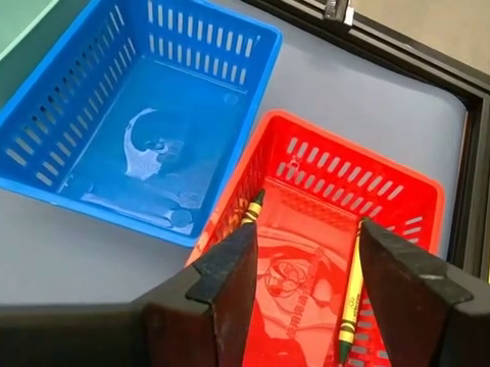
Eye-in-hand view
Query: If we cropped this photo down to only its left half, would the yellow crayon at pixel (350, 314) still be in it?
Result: No
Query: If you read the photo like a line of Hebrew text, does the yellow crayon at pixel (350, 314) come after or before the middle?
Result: Before
